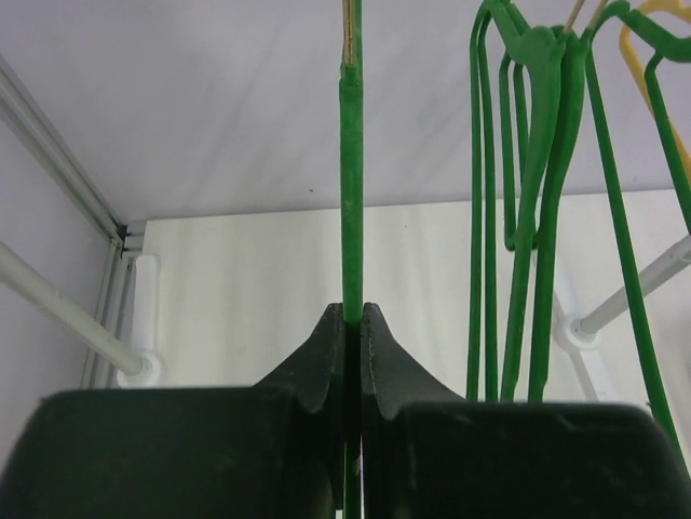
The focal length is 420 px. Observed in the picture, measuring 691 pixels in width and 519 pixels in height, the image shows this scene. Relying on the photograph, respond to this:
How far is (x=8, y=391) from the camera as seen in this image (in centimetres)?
47.5

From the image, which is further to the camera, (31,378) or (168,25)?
(31,378)

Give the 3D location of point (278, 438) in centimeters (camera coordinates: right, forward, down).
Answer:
(-0.6, 3.4, 1.4)

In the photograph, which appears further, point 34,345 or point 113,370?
point 113,370

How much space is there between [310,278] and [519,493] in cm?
64.5

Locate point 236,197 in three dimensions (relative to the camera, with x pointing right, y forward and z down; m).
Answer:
(-0.188, 0.696, -0.104)

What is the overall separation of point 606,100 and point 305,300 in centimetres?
53.2

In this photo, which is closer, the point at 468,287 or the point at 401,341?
the point at 401,341

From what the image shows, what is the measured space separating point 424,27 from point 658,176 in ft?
1.89

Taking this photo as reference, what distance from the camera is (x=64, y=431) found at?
32 millimetres

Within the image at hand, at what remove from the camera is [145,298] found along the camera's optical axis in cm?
62.1

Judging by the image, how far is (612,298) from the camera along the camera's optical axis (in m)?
0.52

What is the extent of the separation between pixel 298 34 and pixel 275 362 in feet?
1.39

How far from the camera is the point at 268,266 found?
677mm

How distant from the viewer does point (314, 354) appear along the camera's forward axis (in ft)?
0.32

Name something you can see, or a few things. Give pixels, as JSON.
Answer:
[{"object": "brass-coloured metal hook", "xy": [348, 24]}, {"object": "thin green triangular hanger", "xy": [351, 195]}]

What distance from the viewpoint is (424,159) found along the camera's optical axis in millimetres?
669

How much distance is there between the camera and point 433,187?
72.9 cm
